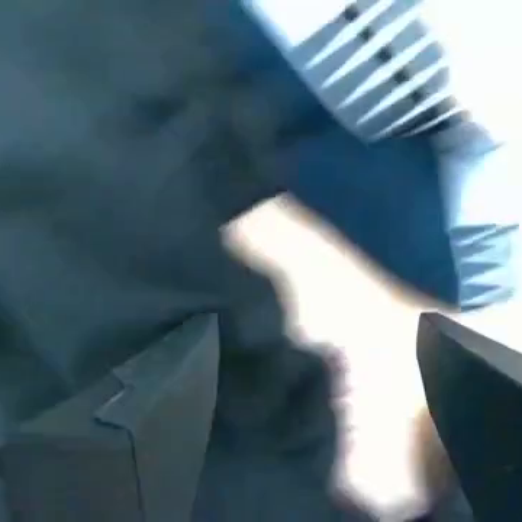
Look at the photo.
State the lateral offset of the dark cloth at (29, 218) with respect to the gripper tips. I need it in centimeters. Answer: Approximately 6.6 cm left.
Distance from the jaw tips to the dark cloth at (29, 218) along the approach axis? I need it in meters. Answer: About 0.006 m, forward only.
